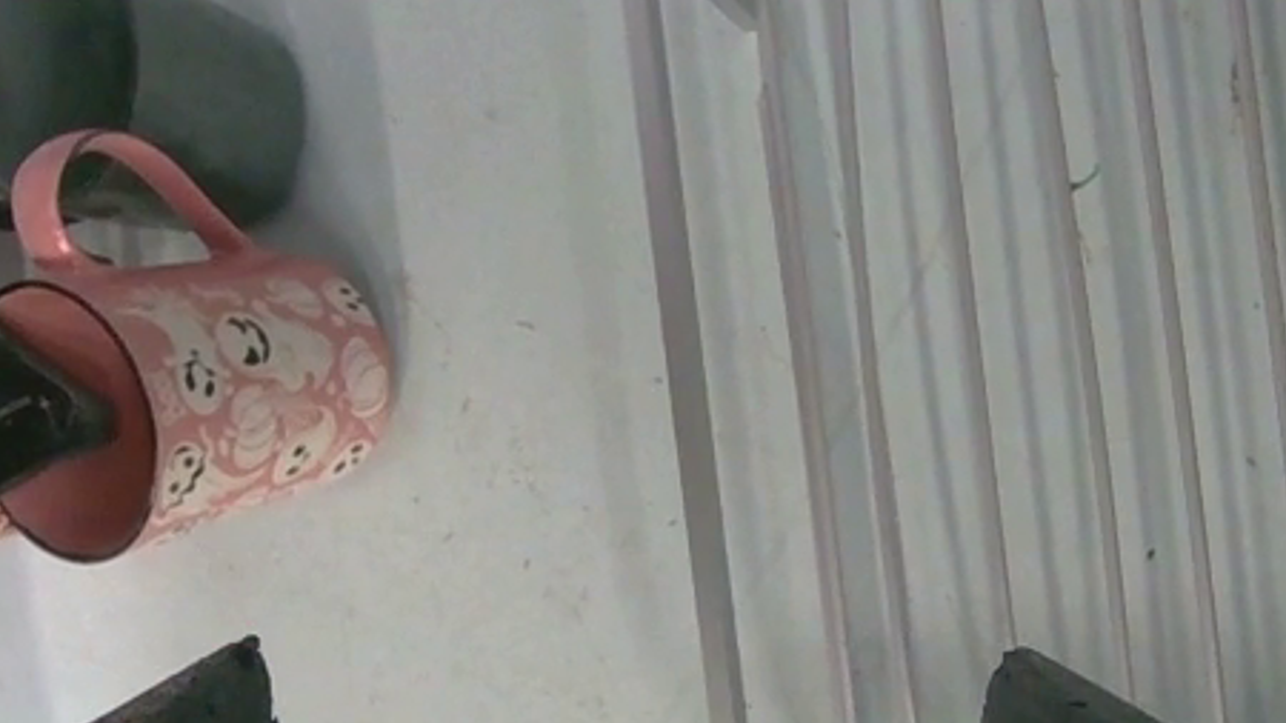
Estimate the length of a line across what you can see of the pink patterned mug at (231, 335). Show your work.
Real size ≈ 11.6 cm
Edge pixels: (38, 350), (378, 325)
Size in the image = sqrt((378 - 38)^2 + (350 - 325)^2) = 341 px
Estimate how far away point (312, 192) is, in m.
0.475
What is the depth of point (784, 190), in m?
0.390
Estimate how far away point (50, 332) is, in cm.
36.4
